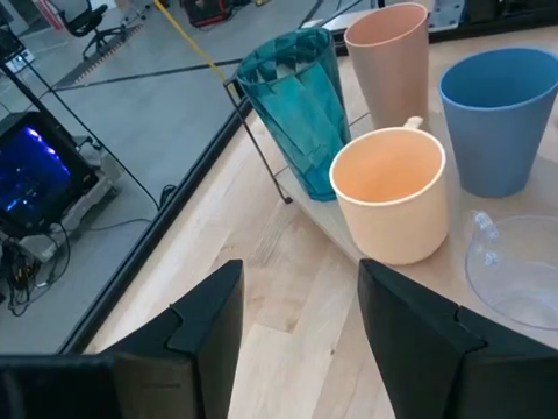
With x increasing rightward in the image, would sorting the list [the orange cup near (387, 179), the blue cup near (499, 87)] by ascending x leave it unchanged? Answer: yes
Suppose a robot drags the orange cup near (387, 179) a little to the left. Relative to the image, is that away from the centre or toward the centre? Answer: toward the centre
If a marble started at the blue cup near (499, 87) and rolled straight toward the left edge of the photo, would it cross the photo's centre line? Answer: yes
